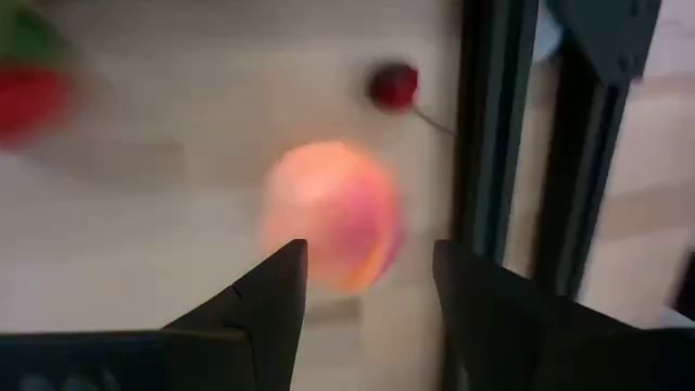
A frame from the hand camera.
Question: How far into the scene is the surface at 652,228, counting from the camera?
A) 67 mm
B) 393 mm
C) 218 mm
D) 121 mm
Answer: C

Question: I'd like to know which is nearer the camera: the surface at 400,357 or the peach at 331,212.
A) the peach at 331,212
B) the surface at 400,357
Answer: A

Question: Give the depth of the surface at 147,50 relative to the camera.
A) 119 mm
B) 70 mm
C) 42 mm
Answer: A

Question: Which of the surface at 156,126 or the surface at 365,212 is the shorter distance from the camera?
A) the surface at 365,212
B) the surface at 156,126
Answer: B

